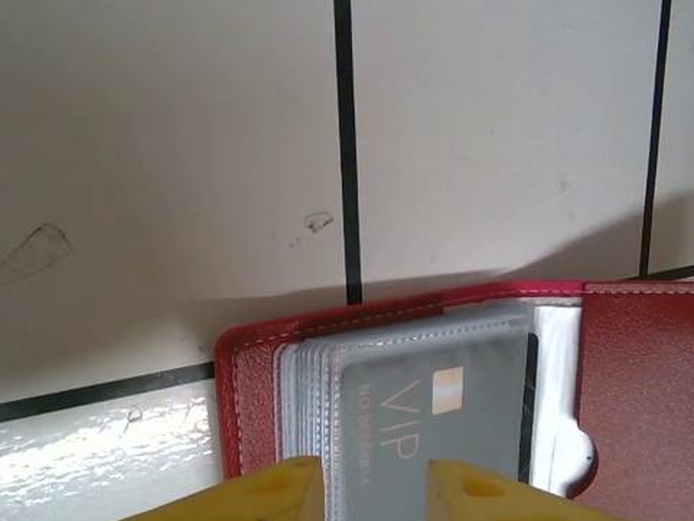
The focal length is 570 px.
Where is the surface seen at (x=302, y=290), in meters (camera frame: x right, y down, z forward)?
(-0.010, 0.007, 0.130)

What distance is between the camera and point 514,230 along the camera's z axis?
152mm

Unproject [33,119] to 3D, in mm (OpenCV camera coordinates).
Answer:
(-56, -25, 103)

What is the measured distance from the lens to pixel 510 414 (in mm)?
147

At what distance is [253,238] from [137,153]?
0.028 metres

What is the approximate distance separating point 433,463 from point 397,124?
0.255 feet

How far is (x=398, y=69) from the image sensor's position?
0.130m

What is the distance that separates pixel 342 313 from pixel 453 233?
36 millimetres

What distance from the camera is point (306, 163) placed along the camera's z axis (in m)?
0.125

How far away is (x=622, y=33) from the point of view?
6.08 inches

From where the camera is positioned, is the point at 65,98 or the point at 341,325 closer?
the point at 65,98

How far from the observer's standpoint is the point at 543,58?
145 millimetres

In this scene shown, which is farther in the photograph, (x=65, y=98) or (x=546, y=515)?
(x=65, y=98)

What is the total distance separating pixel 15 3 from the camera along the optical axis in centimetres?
9.9

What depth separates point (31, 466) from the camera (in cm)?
11.4

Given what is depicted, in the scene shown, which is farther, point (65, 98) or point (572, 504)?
point (65, 98)

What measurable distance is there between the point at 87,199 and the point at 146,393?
41mm

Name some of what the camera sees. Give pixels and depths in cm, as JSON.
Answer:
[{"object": "grey credit card", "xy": [427, 404], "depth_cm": 13.4}]
